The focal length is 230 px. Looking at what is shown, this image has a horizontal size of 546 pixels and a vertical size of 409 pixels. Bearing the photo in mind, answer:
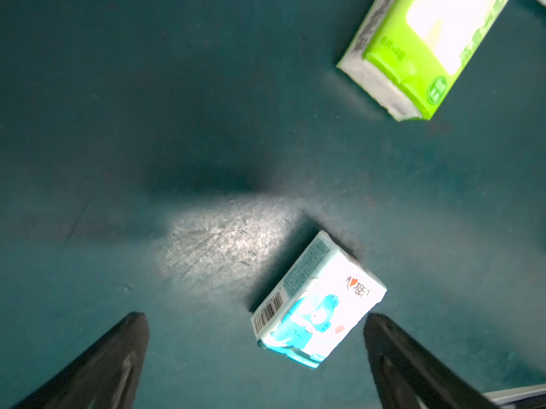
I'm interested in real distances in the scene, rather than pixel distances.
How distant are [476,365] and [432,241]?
0.179 m

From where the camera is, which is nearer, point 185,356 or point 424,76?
point 424,76

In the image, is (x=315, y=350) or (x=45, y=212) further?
(x=315, y=350)

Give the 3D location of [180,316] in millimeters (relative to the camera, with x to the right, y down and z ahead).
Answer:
(-59, 67, 143)

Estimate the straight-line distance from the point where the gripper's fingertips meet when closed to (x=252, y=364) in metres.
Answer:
0.100

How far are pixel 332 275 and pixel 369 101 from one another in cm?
9.6

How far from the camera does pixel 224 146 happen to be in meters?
0.120

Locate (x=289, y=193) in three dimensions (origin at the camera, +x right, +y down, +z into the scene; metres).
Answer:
(0.010, -0.006, 0.139)

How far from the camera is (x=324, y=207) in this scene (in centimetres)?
14.9

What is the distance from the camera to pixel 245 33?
0.352 feet

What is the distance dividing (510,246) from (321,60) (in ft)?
0.751

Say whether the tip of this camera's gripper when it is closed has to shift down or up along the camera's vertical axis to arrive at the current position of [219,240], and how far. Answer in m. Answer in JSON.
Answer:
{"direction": "up", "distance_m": 0.028}

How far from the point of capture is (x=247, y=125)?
120 mm

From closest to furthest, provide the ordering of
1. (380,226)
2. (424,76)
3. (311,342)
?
(424,76) < (311,342) < (380,226)

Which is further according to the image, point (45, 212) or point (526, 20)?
point (526, 20)

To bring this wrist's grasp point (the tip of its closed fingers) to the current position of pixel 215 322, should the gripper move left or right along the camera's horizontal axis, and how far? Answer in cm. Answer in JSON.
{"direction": "left", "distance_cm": 3.3}

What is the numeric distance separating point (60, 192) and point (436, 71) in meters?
0.188

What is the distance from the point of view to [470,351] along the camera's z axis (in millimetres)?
251

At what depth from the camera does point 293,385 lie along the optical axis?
193 millimetres

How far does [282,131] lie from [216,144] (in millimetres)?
37

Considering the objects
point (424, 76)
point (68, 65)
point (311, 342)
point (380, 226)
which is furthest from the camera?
point (380, 226)

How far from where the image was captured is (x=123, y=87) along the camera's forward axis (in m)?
0.099

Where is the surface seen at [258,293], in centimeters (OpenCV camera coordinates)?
(-1.0, 5.6, 15.6)

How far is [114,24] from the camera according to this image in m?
0.092

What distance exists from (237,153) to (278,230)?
0.170ft

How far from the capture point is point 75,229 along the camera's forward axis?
11.1 cm

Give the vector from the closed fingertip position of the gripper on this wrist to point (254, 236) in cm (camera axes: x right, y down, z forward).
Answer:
(-0.5, -3.0, 4.5)
